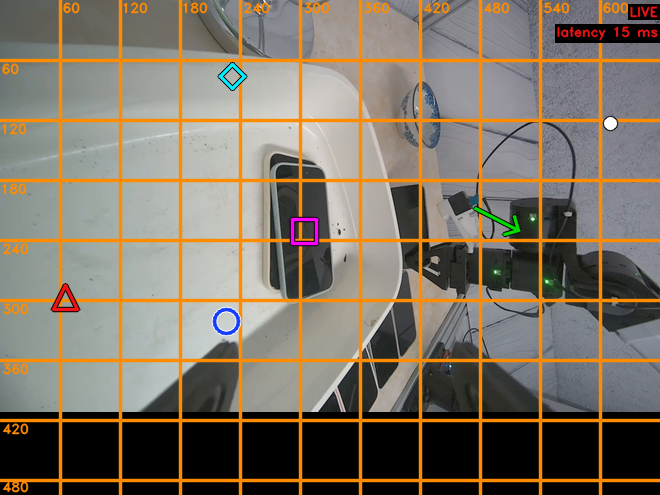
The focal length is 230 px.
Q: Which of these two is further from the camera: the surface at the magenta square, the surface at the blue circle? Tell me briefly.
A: My answer is the surface at the magenta square.
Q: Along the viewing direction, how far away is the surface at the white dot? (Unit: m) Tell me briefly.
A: It's 0.467 metres away.
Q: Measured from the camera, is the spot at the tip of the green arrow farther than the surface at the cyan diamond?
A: Yep.
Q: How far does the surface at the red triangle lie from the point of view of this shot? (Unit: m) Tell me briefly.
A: Looks like 0.155 metres.
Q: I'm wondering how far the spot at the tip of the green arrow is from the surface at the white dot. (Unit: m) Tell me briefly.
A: Straight line: 0.408 metres.
